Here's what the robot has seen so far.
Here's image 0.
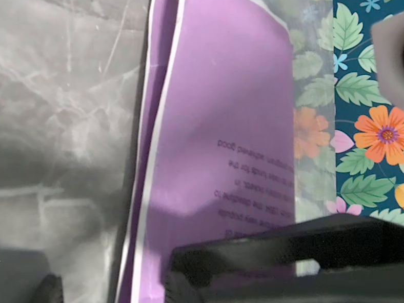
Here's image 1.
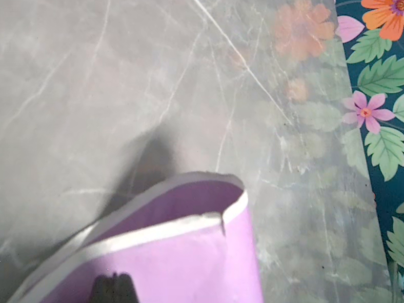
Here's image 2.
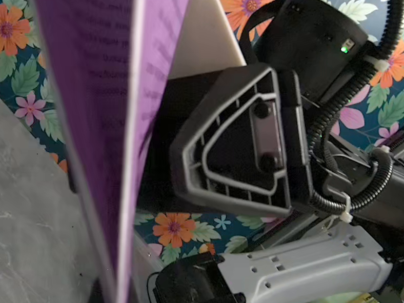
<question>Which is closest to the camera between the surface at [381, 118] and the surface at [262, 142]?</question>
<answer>surface at [262, 142]</answer>
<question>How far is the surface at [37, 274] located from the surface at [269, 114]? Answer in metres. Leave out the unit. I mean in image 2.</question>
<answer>0.349</answer>
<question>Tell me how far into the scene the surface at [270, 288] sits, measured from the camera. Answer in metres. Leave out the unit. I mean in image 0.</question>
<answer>0.122</answer>
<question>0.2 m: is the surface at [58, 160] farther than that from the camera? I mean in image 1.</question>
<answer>nope</answer>
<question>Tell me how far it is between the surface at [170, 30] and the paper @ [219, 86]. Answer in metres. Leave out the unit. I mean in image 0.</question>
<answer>0.032</answer>
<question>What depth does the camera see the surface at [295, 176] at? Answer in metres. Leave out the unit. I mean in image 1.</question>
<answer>0.253</answer>
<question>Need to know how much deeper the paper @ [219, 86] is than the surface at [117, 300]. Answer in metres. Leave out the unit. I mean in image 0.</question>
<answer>0.031</answer>
